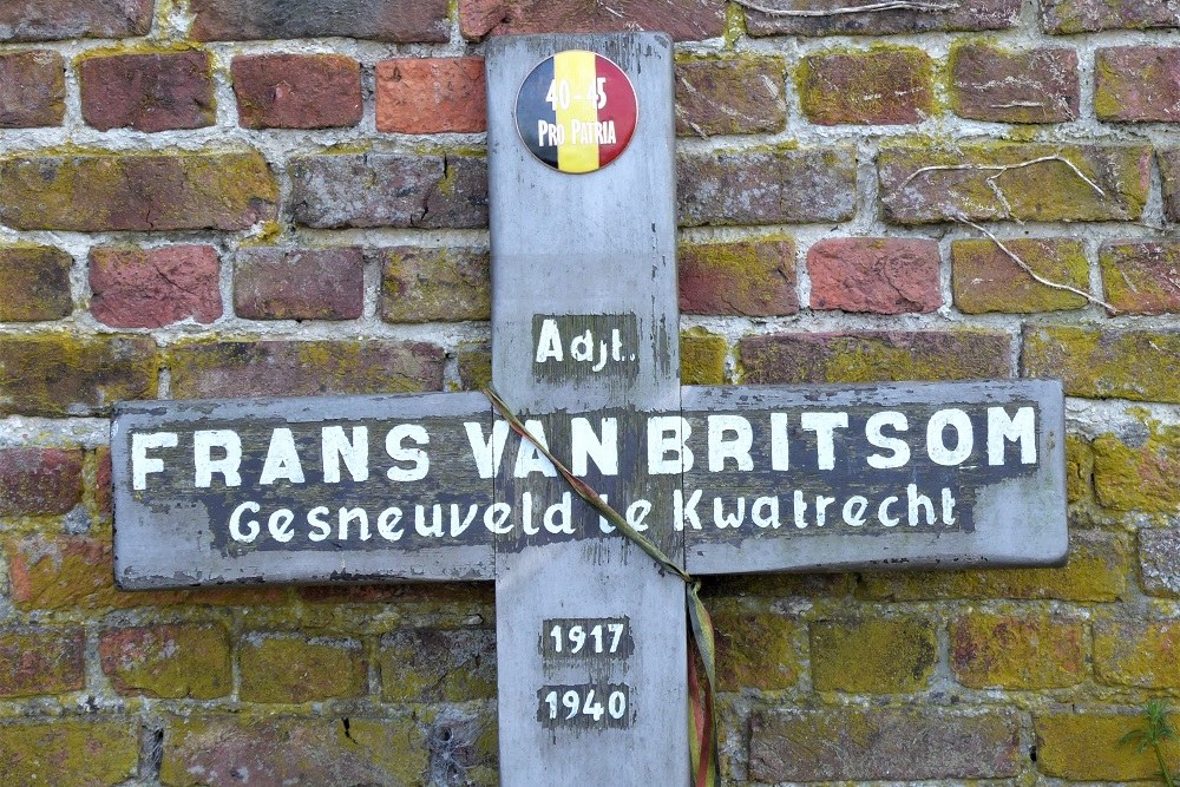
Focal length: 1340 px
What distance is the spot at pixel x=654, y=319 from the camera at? 33.4 inches
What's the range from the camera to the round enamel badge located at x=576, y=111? 33.5 inches
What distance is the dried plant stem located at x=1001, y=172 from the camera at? 36.5 inches
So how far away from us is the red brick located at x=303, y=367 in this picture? 36.5 inches
